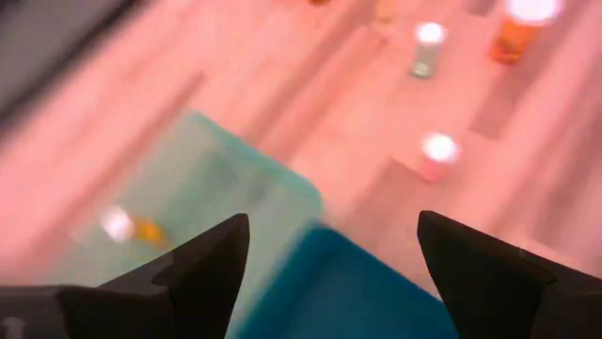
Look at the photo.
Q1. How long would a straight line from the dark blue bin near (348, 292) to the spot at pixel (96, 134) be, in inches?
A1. 16

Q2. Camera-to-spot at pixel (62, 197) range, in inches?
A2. 16

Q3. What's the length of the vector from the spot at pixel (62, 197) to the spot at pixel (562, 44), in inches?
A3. 26

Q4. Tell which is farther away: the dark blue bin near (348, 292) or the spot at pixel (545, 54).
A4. spot at pixel (545, 54)

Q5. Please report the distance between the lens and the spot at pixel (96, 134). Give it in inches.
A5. 17

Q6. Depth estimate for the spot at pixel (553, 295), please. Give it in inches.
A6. 2

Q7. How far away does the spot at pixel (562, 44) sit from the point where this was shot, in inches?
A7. 14

